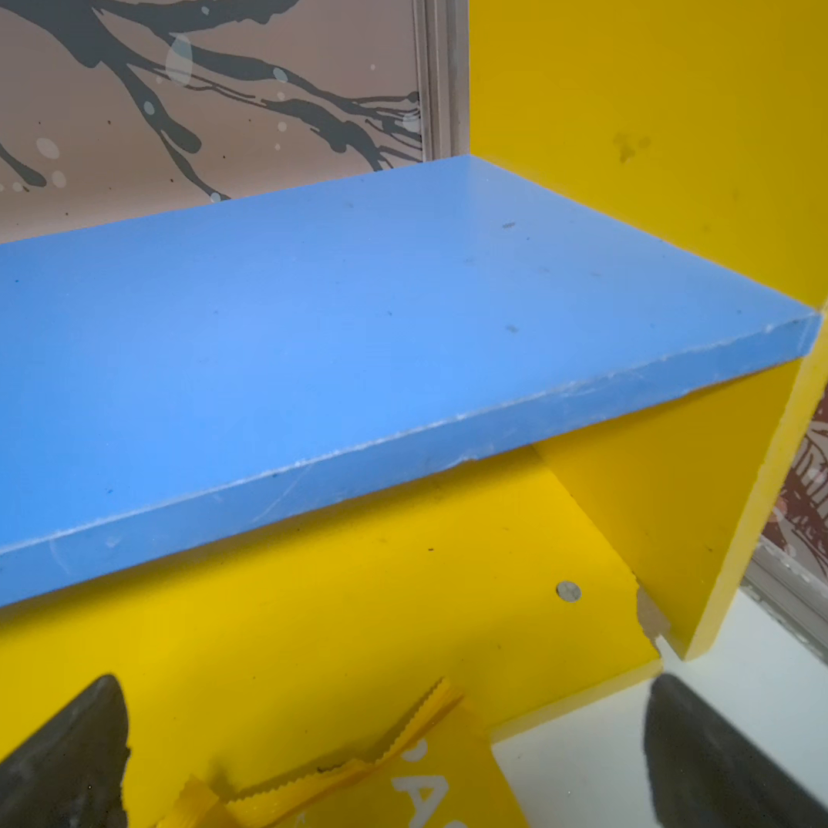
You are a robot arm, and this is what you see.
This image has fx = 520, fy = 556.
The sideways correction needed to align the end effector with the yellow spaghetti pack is 9 mm right.
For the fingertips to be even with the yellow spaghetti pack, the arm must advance 24 mm.
